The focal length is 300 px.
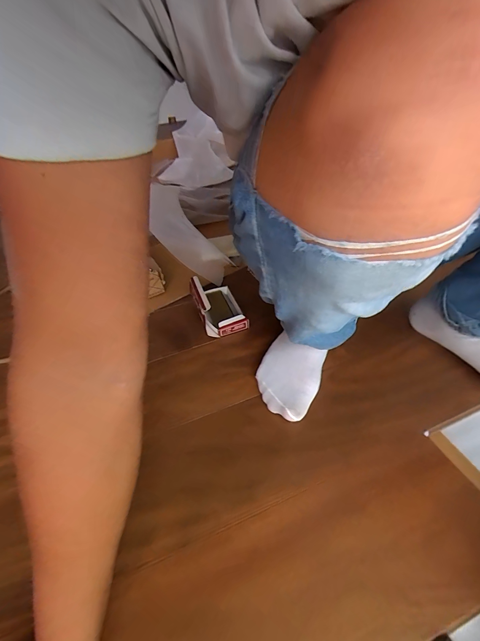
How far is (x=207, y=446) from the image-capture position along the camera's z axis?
42.6 cm

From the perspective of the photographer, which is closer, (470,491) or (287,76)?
(287,76)

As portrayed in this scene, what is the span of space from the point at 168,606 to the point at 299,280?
13.59 inches

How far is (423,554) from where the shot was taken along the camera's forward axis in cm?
31.5

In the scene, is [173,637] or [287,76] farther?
[173,637]

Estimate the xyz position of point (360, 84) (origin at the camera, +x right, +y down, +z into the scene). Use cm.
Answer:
(4.8, -9.4, 11.9)

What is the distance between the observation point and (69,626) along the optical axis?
0.743 ft

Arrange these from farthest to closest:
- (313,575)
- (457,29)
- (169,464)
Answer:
(169,464)
(313,575)
(457,29)

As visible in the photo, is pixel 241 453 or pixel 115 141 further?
pixel 241 453

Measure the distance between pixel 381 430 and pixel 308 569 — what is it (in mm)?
199

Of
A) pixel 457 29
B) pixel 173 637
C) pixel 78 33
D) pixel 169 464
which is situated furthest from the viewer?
pixel 169 464

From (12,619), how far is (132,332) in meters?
0.336

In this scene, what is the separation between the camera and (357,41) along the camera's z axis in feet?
0.410

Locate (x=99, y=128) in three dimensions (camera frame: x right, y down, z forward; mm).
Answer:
(-72, -99, 154)

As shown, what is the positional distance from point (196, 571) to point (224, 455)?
127mm

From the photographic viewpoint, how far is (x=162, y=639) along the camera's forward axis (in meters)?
0.278

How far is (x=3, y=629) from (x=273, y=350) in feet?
1.474

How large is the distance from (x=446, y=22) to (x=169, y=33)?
0.127 m

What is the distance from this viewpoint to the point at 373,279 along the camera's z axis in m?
0.161

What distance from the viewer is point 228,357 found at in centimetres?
54.9

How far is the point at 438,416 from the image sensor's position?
44.0 centimetres

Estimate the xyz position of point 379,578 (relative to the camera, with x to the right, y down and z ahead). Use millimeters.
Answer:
(143, 263, 305)

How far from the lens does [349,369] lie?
517 millimetres
